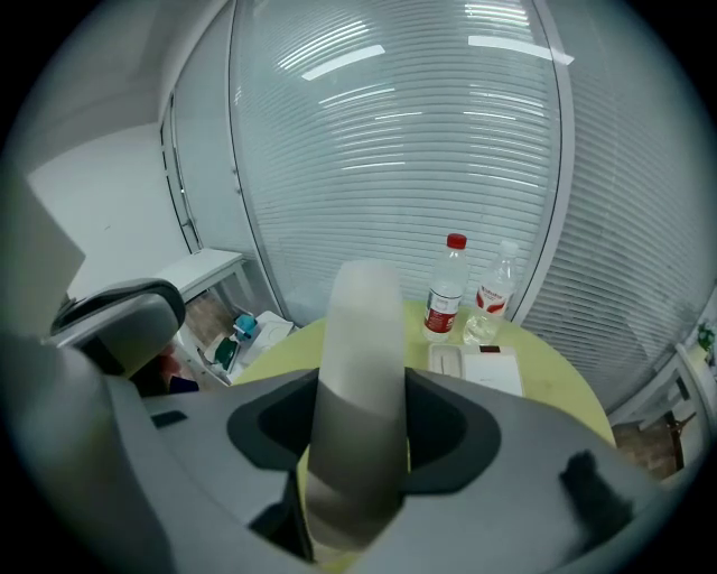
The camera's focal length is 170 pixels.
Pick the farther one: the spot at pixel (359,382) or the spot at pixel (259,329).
spot at pixel (259,329)

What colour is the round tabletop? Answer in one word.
Yellow

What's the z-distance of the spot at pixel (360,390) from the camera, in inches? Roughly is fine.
4

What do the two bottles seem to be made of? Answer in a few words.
Clear plastic

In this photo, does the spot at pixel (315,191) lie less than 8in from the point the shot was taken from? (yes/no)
No

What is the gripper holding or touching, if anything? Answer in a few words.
A long, whitish object

